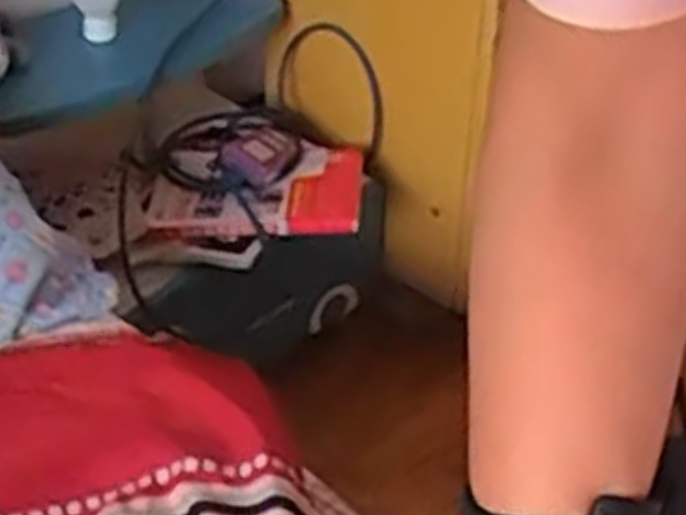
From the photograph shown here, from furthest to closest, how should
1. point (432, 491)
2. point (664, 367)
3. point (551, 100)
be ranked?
1. point (432, 491)
2. point (664, 367)
3. point (551, 100)

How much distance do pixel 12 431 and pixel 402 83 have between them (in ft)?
2.523

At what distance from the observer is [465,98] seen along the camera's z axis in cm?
150.7

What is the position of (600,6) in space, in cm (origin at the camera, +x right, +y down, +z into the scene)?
(7.8, -7.7, 38.1)

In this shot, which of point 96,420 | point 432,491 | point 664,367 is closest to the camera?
point 664,367

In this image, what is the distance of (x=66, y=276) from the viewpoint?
111.9 cm

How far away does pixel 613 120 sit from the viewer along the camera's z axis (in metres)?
0.422

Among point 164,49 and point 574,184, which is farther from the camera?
point 164,49

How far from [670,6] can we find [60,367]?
0.726 m

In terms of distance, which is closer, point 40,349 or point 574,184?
point 574,184

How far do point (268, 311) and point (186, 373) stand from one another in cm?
52.6

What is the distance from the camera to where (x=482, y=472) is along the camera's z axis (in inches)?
18.39

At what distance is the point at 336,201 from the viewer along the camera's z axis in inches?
57.88

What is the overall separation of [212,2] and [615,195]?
4.057ft

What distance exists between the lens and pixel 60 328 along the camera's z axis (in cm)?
108.0

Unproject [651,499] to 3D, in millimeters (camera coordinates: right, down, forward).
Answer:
(115, 90, 466)

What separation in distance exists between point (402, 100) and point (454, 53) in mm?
85

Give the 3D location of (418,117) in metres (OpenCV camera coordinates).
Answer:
(0.094, -0.175, 1.527)

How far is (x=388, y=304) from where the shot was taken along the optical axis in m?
1.685

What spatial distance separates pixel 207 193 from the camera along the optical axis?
1497 mm

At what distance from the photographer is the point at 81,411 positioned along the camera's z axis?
3.166 ft

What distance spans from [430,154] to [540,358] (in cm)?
108.9

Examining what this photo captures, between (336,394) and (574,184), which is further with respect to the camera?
(336,394)
